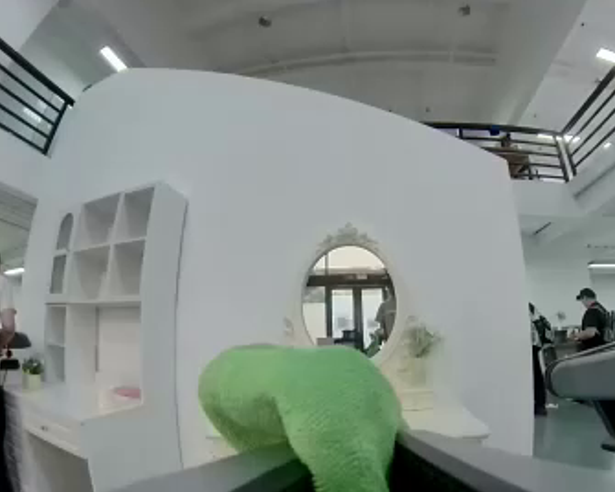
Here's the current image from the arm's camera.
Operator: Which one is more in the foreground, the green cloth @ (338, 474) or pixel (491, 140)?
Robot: green cloth @ (338, 474)
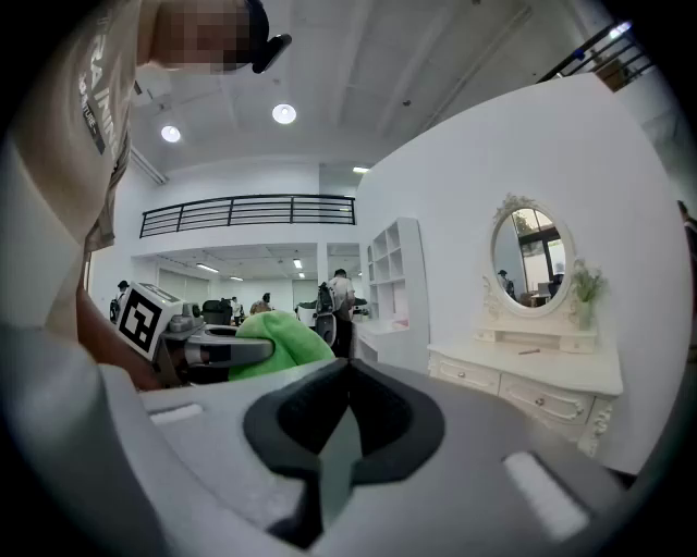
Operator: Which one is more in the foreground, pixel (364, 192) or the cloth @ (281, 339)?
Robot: cloth @ (281, 339)
